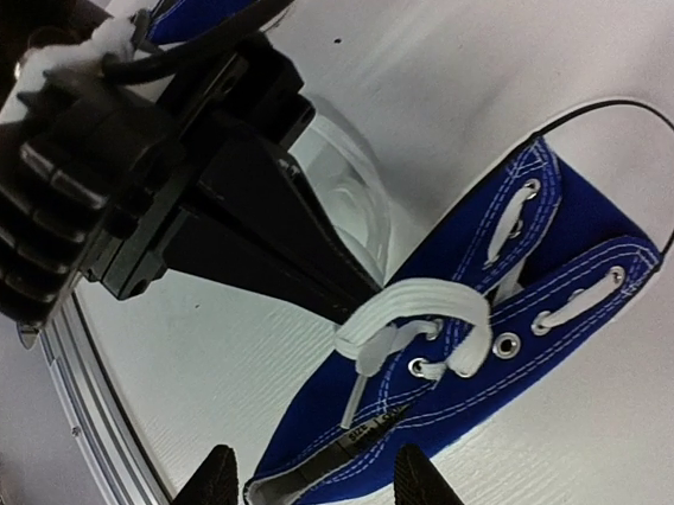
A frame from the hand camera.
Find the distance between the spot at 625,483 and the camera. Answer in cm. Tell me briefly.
Looks like 14.5 cm.
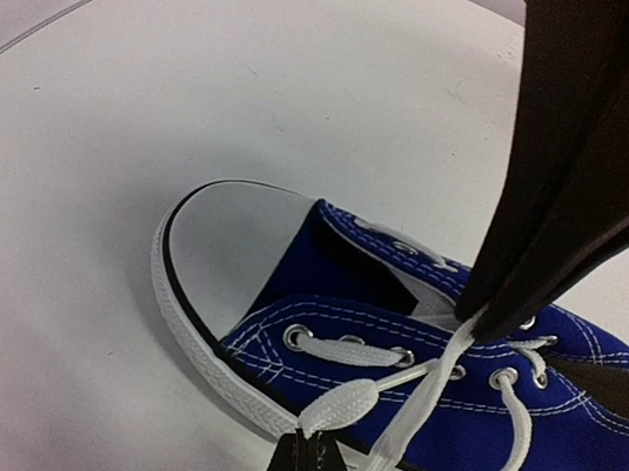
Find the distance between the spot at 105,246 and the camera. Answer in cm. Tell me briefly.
Looks like 17.6 cm.
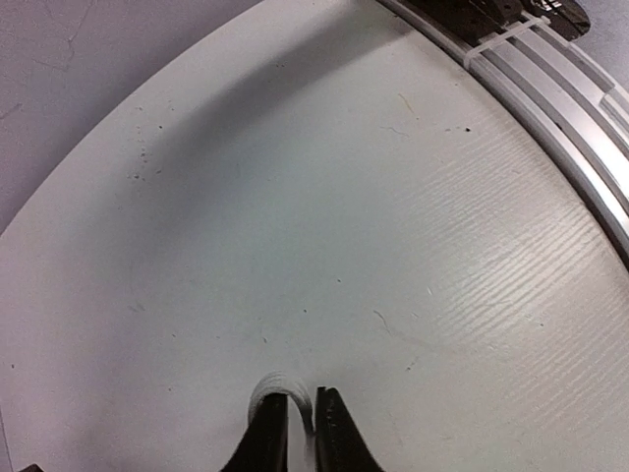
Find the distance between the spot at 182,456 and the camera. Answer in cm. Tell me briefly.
Looks like 19.5 cm.
